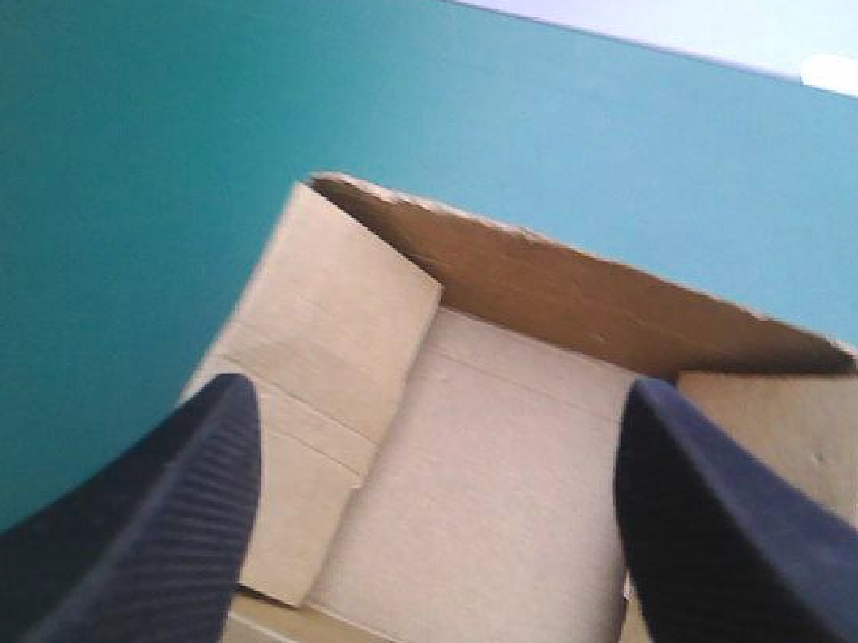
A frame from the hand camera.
How far the fingers are from the box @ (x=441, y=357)?
1: 8.0 inches
2: 22.3 inches
3: 4.8 inches
4: 13.3 inches
Answer:
4
